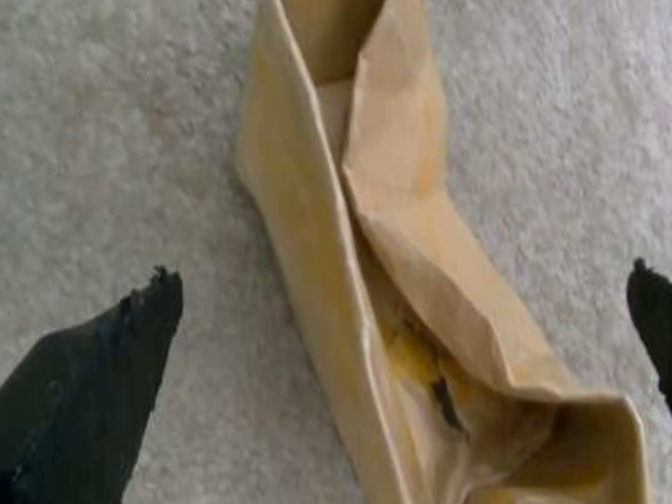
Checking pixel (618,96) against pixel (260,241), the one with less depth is pixel (260,241).
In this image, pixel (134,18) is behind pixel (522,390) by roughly 5.3 cm.
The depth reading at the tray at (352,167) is 19.2 cm.
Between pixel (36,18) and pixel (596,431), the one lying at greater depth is pixel (36,18).
